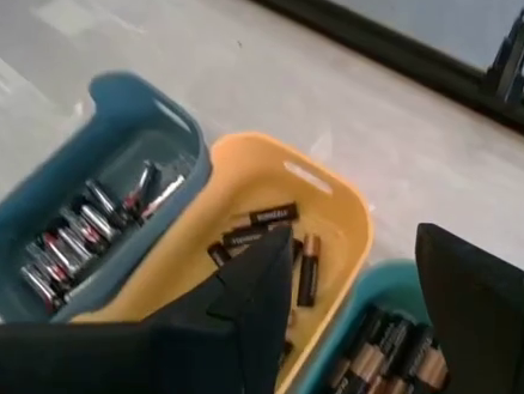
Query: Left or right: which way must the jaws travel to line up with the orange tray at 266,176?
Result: Left.
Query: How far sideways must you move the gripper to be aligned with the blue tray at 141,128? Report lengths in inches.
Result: Left 5.5 inches.
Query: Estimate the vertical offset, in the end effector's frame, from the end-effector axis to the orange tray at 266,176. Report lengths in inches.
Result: Down 1.1 inches.
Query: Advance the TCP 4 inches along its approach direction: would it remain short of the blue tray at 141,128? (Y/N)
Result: Y.
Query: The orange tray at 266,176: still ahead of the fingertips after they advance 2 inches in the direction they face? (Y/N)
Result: Y.
